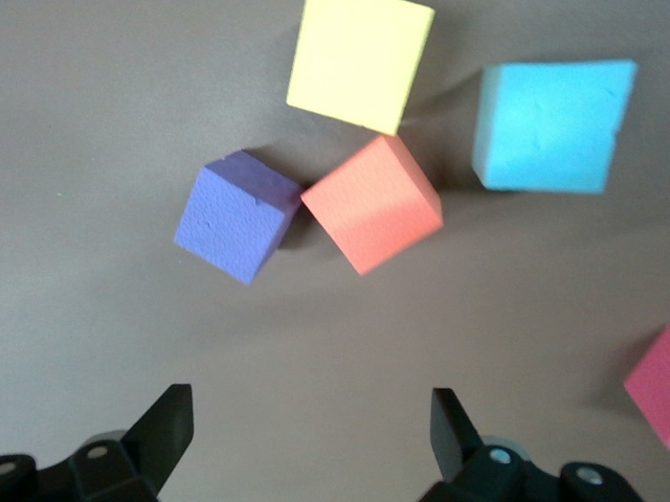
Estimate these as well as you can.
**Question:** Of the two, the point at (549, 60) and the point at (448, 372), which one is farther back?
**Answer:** the point at (448, 372)

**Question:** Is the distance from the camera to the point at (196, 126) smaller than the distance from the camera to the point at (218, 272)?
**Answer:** yes

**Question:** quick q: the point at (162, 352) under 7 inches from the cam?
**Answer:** no

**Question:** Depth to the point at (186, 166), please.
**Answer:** about 12.2 inches

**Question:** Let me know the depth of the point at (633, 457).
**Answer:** about 13.5 inches

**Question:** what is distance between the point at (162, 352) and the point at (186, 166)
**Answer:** about 7.5 inches

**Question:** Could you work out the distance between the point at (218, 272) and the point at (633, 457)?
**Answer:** about 15.2 inches

